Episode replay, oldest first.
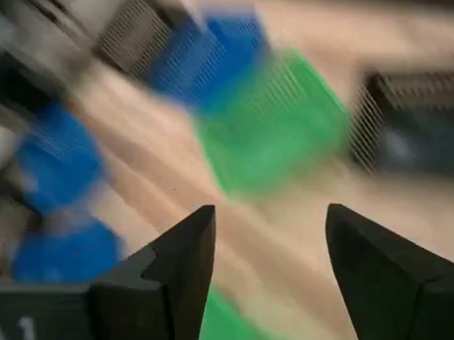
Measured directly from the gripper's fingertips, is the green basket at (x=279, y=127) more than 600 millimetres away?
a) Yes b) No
b
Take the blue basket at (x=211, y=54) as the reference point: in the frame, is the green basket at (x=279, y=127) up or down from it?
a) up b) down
b
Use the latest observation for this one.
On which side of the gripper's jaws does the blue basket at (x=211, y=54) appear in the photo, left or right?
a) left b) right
a
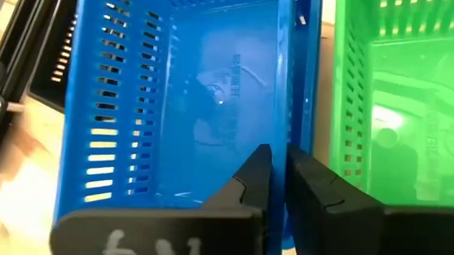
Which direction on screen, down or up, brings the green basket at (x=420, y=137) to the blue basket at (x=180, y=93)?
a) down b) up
b
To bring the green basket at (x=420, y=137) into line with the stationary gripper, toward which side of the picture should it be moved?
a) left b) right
a
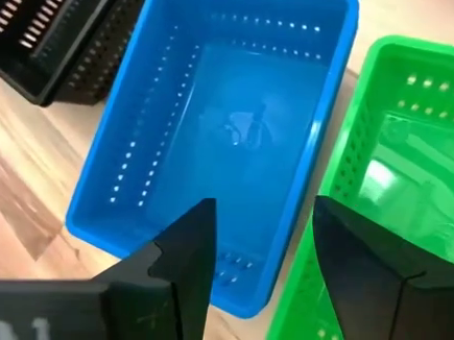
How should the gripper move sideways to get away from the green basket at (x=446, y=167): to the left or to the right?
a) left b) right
a
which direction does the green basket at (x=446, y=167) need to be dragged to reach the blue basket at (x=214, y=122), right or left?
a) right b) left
b
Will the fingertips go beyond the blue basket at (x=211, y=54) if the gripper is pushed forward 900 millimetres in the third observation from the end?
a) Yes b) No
a
